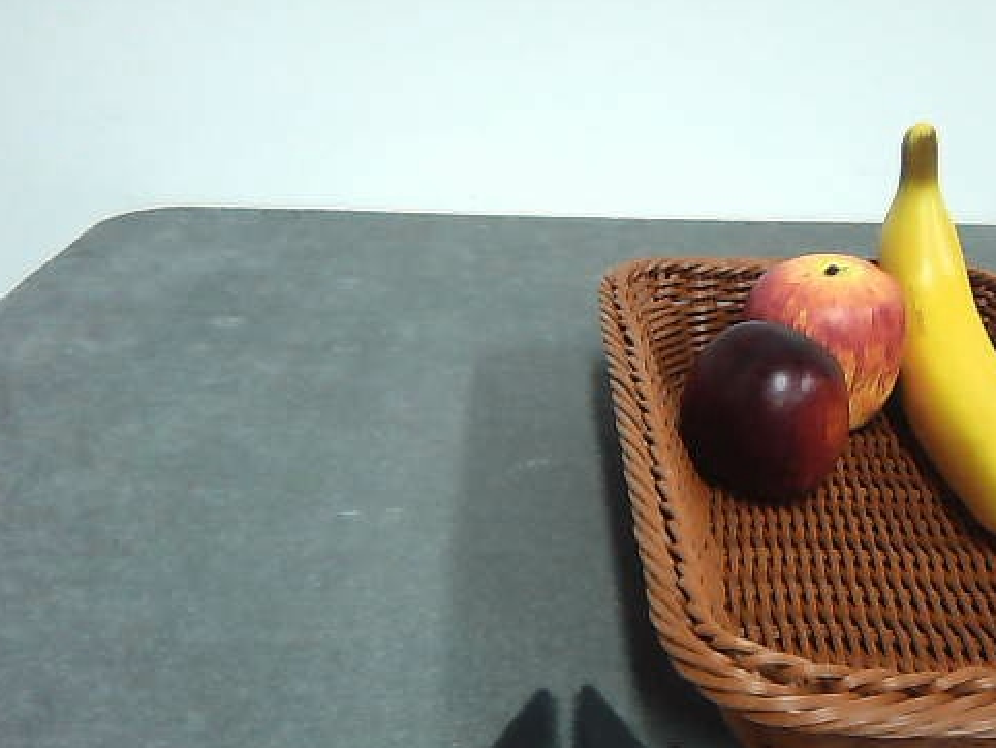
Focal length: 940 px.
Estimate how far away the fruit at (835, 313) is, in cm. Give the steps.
True size ≈ 6.7 cm
Edge pixels: (785, 261), (896, 378)
Size in pixels = √((896 − 785)² + (378 − 261)²) = 161 px
Distance = focal length × true size / size in pixels = 940 × 6.7 / 161 = 39.1 cm
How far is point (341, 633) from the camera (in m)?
0.304
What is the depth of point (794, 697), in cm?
20.7
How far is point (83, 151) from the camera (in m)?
0.646
